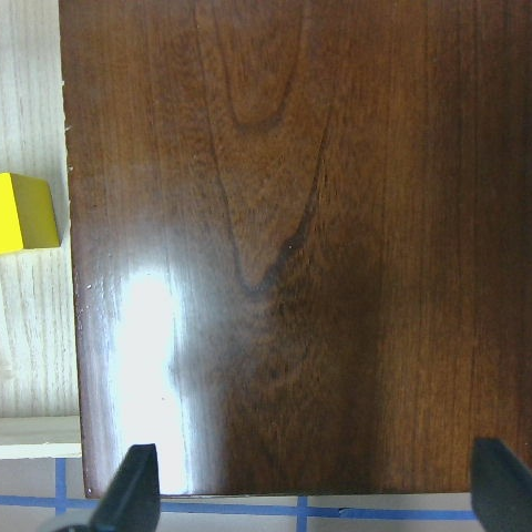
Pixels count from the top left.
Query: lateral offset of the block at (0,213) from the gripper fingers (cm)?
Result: left 18.3 cm
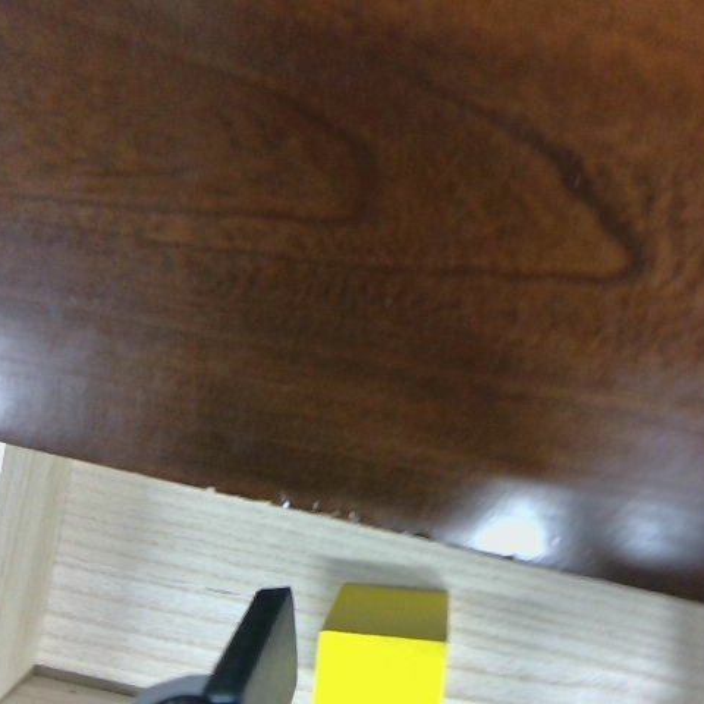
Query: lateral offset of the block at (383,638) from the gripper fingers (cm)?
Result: left 3.6 cm
